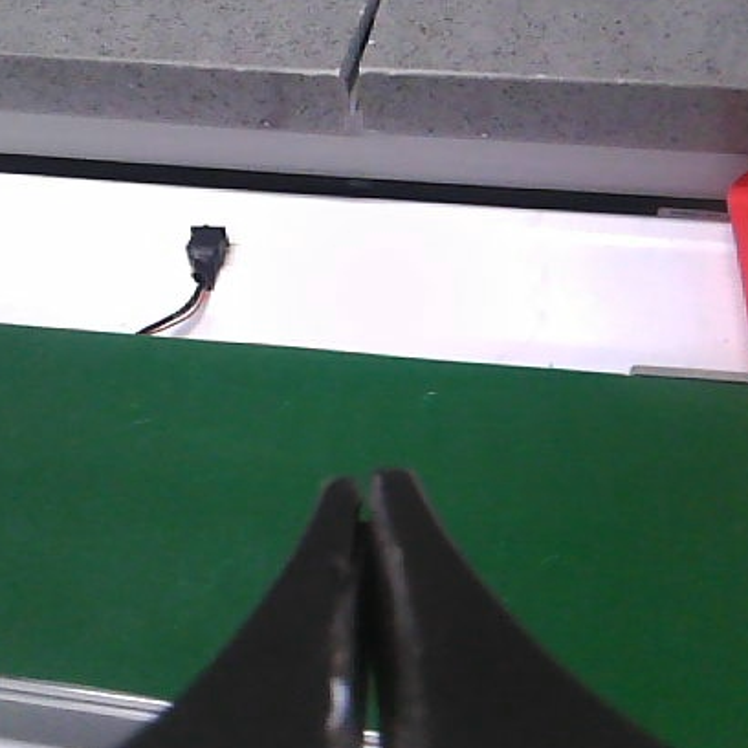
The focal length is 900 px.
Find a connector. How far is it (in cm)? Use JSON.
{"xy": [208, 246], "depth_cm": 50.6}
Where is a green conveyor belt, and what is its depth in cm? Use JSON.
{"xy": [57, 505], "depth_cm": 33.9}
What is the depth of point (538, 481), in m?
0.332
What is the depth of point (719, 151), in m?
0.472
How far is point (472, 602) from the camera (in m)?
0.082
